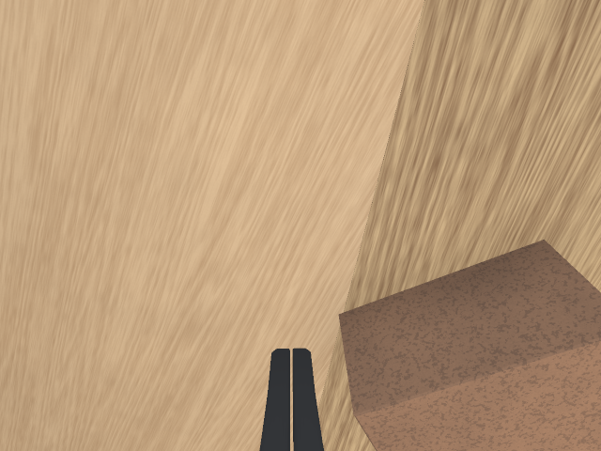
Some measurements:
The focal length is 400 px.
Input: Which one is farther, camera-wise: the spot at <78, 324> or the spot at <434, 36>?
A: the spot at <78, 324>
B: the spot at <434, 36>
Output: A
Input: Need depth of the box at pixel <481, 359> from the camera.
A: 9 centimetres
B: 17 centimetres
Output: B
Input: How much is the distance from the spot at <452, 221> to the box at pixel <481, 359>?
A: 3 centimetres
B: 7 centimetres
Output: B
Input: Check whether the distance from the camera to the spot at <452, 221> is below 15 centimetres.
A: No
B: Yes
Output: A
